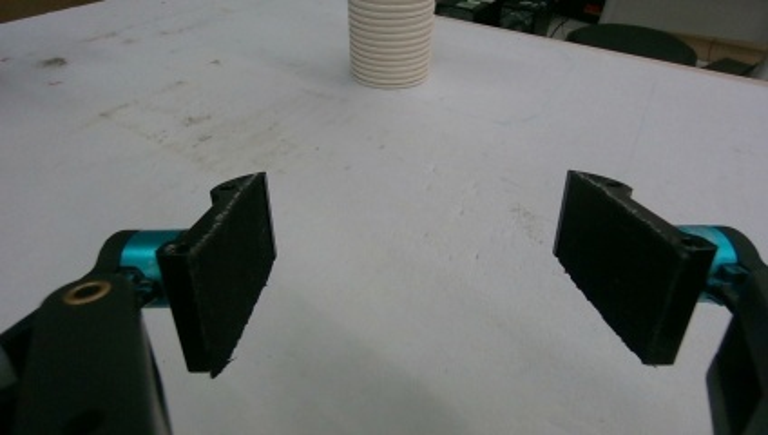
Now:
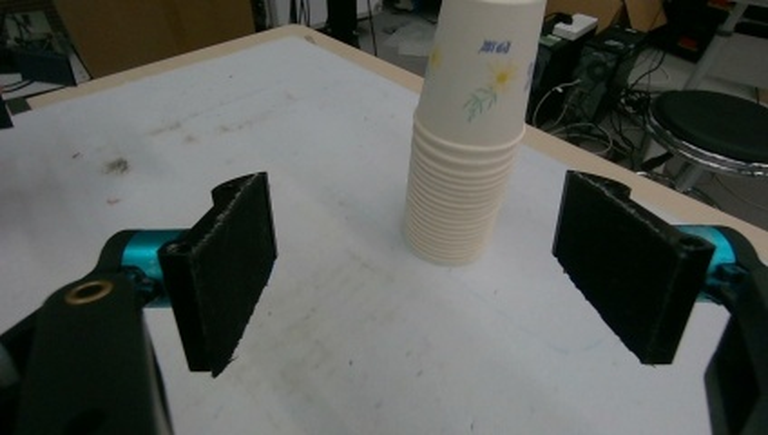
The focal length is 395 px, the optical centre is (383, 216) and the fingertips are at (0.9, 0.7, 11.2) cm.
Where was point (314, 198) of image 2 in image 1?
[263, 64]
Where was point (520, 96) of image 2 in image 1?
out of view
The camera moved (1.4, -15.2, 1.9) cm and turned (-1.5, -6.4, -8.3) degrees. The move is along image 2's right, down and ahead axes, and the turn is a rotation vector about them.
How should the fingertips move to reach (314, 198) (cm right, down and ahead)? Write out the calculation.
In image 1: (263, 64)
Lens distortion: small
With the camera's turn undone = (263, 64) rotated by (1.5, 6.4, 8.3) degrees = (332, 43)
Parallax in y = 43 - 198 = -155 px
Pixels from centre = 43 - 216 = -173 px
Depth = (focal length * move down - pixels from centre * move ahead) / parallax = (395 * (-15.2) - (-173) * 1.9) / (-155) = (-6004 - (-328.7)) / (-155) = -5675.3 / (-155) = 36.6 cm
Right of the camera = (x - centre x) * depth / focal length = (314 - 383) * 36.6 / 395 = -6.4 cm
Down from the camera = (y - centre y) * depth / focal length = (198 - 216) * 36.6 / 395 = -1.7 cm
From the fingertips = (right, down, depth) - fingertips = (-6.4, -1.7, 36.6) - (0.9, 0.7, 11.2) = (-7.3, -2.4, 25.4) cm
Between the fingers? no
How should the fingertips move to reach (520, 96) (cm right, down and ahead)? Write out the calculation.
In image 1: out of view, so can't triangulate
Depth by eye: about 22.1 cm
Right of the camera = (x - centre x) * depth / focal length = (520 - 383) * 22.1 / 395 = 7.7 cm
Down from the camera = (y - centre y) * depth / focal length = (96 - 216) * 22.1 / 395 = -6.7 cm
From the fingertips = (right, down, depth) - fingertips = (7.7, -6.7, 22.1) - (0.9, 0.7, 11.2) = (6.8, -7.4, 10.9) cm
Between the fingers? no
